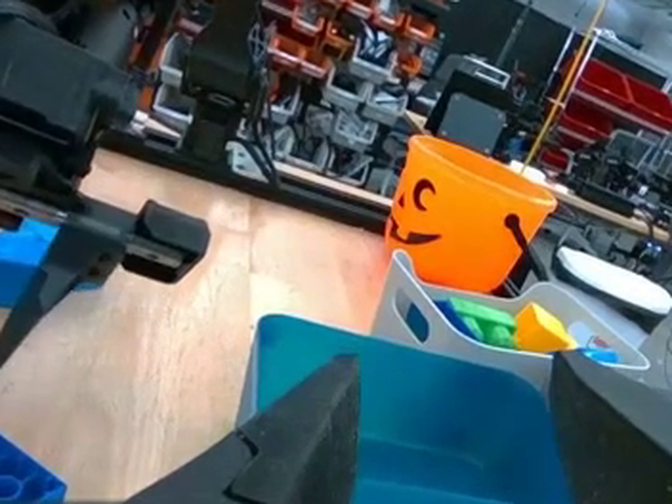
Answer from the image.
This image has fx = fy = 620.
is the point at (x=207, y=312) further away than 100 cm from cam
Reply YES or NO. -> NO
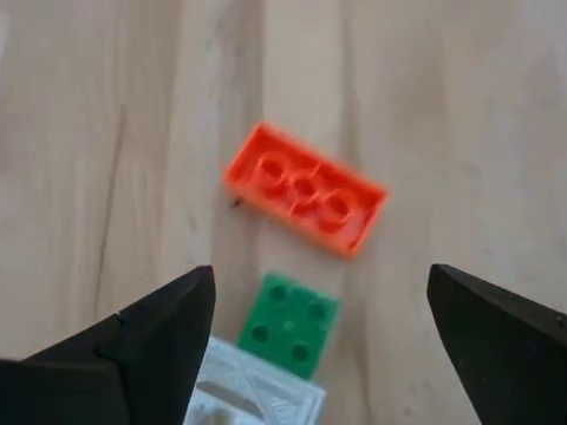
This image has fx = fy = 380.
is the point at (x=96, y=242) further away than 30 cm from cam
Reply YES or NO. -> NO
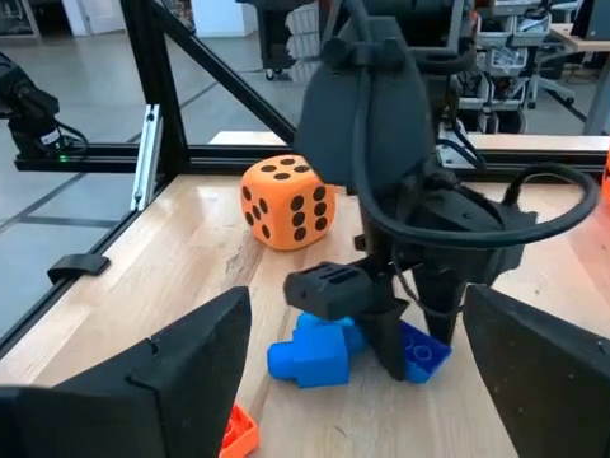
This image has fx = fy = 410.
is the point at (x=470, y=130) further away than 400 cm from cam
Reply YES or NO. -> NO
